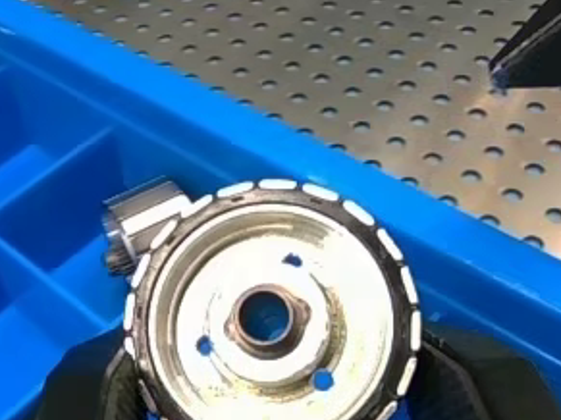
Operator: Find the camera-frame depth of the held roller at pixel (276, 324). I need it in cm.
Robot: I'd estimate 9.6 centimetres.
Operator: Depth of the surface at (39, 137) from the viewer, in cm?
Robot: The surface at (39, 137) sits about 25.6 centimetres away.
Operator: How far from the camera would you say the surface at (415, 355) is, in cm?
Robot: 9.0 centimetres, roughly.
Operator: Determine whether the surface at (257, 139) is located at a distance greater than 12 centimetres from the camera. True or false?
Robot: true
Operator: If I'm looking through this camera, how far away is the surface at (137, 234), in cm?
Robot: Approximately 19.7 centimetres.
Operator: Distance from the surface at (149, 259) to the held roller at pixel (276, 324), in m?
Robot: Looks like 0.018 metres.
